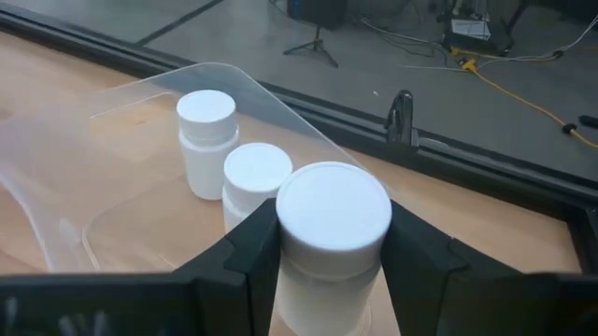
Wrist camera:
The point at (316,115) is 18 millimetres above the table.
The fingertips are 102 millimetres off the table.
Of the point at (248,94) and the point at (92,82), the point at (92,82) is lower.
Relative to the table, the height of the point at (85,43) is 18 millimetres.
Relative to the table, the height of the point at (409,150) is 21 millimetres.
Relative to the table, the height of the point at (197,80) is 22 millimetres.
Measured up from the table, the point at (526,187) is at 20 millimetres.
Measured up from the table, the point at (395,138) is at 24 millimetres.
